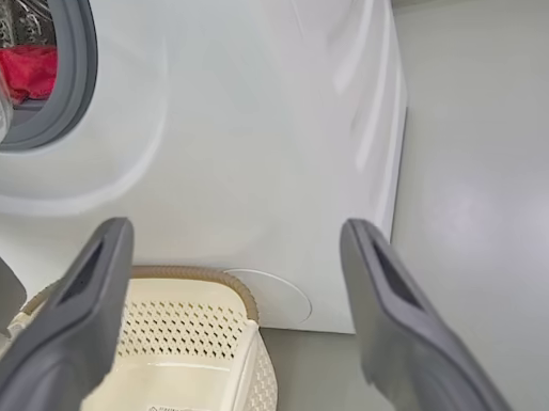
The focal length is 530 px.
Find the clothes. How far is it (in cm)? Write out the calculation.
Location: (26, 70)
Opposite edges: (24, 44), (30, 100)
Apparent span = sqrt((30 - 24)^2 + (100 - 44)^2) = 56 px
Actual span: about 5.8 cm
Distance = focal length * actual span / apparent span = 530 * 5.8 / 56 = 54.9 cm
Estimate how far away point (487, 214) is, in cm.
62.8
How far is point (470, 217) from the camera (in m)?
0.63
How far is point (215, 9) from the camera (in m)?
0.33
